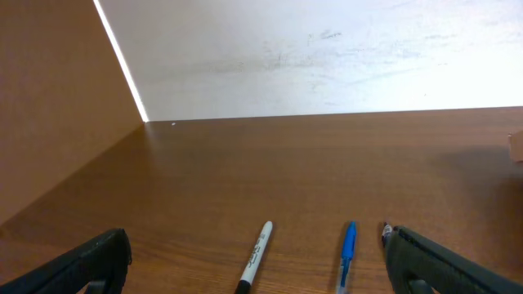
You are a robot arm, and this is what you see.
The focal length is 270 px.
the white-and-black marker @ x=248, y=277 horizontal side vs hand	left
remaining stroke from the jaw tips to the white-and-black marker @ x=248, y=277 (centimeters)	11.2
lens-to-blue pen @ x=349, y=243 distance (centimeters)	28.3
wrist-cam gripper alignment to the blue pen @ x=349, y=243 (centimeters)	right 9.3, down 14.5
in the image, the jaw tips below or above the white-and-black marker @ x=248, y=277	above
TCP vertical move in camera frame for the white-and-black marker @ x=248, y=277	down
